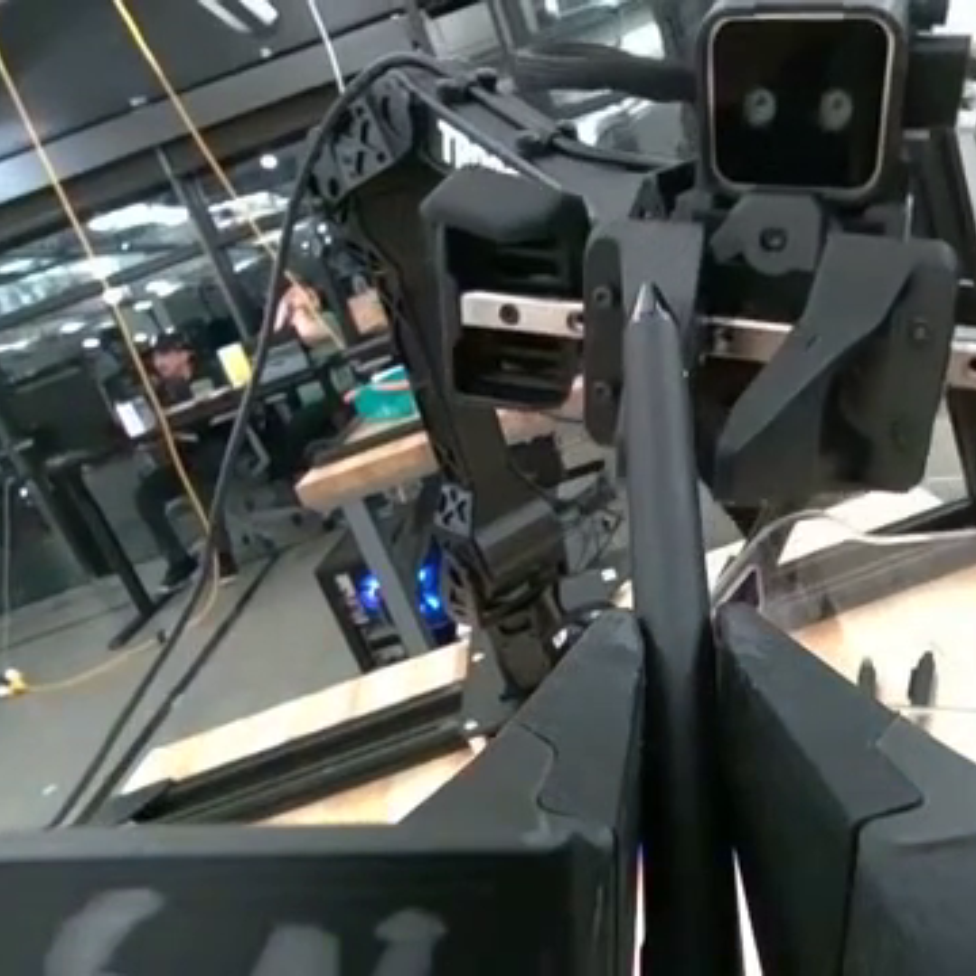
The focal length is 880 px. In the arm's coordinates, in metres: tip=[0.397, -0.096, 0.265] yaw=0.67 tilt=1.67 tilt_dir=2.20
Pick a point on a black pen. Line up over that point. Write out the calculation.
Black pen: pixel (649, 464)
Where the gripper would land: (672, 649)
Gap right in the image ≈ 0.004 m
Gap up in the image ≈ 0.016 m
Image right, in the arm's axes = (cos(yaw), sin(yaw)) = (cos(0.67), sin(0.67)) = (0.784, 0.621)
Image up, in the arm's axes = (-sin(yaw), cos(yaw)) = (-0.621, 0.784)
Move = gap right × image right + gap up × image up = 0.004 × (0.784, 0.621) + 0.016 × (-0.621, 0.784) = (-0.007, 0.015) m
Goal = tip + move = (0.397, -0.096) + (-0.007, 0.015) = (0.390, -0.081) m
Length of the move = √((-0.007)² + 0.015²) = 0.017 m
Already lined up (within 0.02 m)? 0.017 < 0.02, so yes
